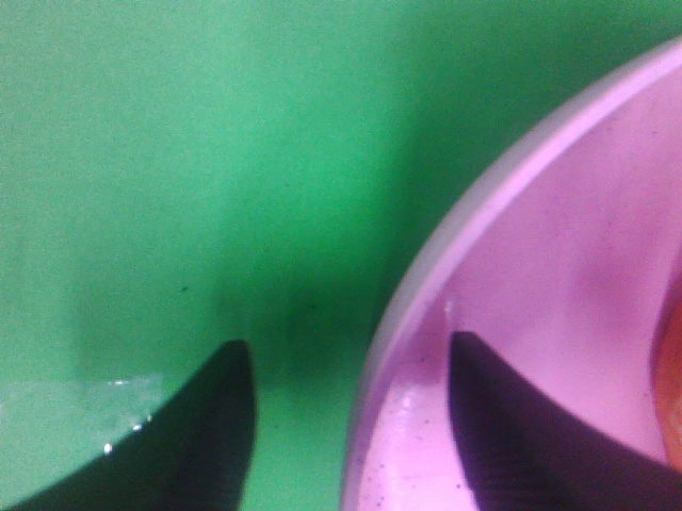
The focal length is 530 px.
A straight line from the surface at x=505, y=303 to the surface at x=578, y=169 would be 3.5cm long.
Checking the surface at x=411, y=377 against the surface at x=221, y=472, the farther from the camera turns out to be the surface at x=411, y=377.
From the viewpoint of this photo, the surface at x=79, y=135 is 11.0cm away.
